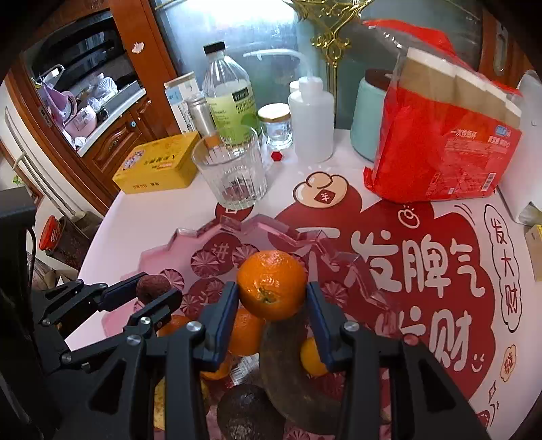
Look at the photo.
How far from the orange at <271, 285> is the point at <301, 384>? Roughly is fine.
~3 in

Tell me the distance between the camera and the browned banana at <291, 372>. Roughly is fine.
~5 in

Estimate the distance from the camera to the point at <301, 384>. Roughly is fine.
~5 in

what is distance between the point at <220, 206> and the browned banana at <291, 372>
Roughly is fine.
~9 in

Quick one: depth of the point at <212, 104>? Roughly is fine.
~10 in

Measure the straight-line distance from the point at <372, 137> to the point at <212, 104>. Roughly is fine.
~9 in

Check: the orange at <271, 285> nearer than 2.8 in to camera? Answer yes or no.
no

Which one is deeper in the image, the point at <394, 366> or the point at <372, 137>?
the point at <372, 137>

